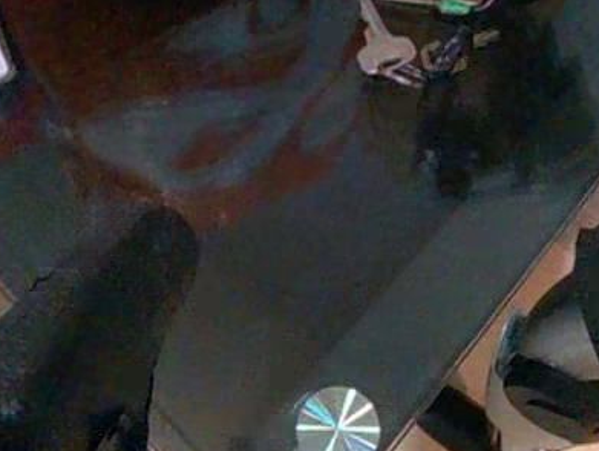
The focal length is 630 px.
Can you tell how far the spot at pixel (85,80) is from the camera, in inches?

11.6in or so.

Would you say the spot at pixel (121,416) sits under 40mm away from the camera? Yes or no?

No.

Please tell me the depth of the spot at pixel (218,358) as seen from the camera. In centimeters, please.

Maybe 24.2cm.

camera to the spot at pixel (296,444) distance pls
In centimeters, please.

It's 22.8cm away.

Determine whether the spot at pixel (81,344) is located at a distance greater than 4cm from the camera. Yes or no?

Yes.

